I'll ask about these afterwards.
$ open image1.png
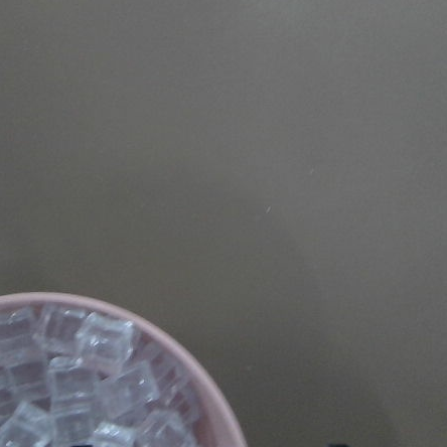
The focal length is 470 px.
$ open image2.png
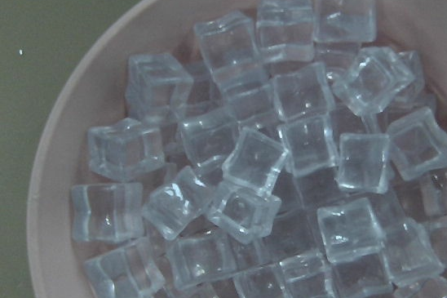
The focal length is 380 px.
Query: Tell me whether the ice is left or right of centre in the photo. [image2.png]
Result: left
